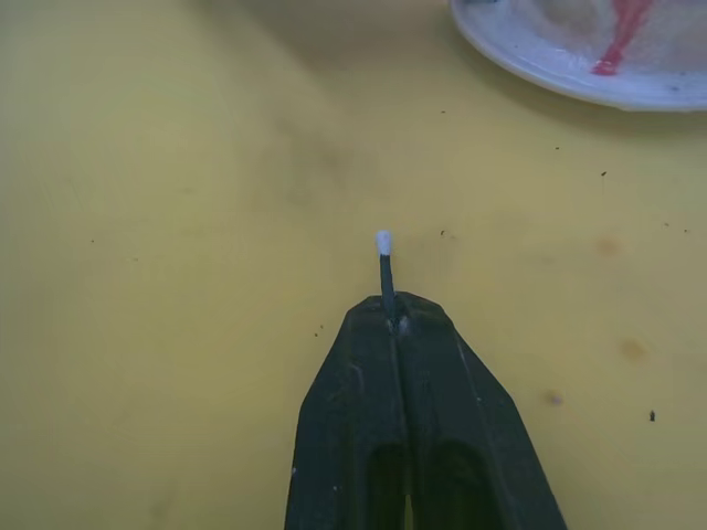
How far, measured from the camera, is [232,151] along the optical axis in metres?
0.135

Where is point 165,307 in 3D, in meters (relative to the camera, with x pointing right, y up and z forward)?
(-0.046, -0.011, 0.104)

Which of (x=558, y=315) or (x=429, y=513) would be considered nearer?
(x=429, y=513)

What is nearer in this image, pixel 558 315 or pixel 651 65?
pixel 558 315

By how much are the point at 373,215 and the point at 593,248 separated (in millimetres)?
60

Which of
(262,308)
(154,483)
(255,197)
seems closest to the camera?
(154,483)

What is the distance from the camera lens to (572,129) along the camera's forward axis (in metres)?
0.147

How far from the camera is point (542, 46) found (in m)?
0.151

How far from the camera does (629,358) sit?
3.89 inches

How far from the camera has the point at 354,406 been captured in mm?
64

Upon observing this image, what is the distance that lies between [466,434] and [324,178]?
88 mm

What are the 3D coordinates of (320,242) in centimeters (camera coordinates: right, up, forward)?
(-0.9, 0.5, 11.6)

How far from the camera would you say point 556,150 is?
0.459 feet

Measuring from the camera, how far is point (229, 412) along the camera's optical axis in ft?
0.294

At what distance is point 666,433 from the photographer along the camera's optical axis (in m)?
0.090

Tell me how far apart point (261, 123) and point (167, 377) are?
87 mm

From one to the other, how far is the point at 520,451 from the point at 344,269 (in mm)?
61

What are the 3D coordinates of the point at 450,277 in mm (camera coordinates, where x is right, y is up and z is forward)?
(24, -4, 110)

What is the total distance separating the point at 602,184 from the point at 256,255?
10.5cm

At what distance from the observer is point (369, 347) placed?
7.5 cm

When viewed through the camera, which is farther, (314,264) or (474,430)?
(314,264)

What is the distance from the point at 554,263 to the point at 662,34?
87 mm

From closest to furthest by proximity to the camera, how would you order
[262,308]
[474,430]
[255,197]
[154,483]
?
[474,430], [154,483], [262,308], [255,197]
